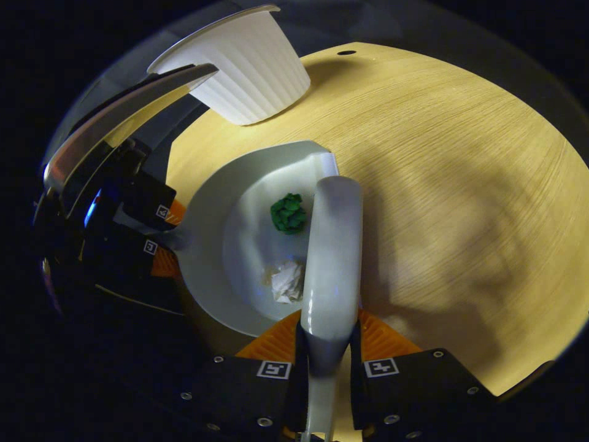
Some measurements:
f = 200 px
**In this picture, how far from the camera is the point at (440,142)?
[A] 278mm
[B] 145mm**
[B] 145mm

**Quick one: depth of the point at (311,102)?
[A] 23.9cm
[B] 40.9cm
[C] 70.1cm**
[A] 23.9cm

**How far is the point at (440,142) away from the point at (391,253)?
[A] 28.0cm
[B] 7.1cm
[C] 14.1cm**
[C] 14.1cm

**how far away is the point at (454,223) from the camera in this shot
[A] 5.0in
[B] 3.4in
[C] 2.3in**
[A] 5.0in

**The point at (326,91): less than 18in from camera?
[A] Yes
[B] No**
[A] Yes

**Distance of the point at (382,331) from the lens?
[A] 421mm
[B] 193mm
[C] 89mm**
[C] 89mm

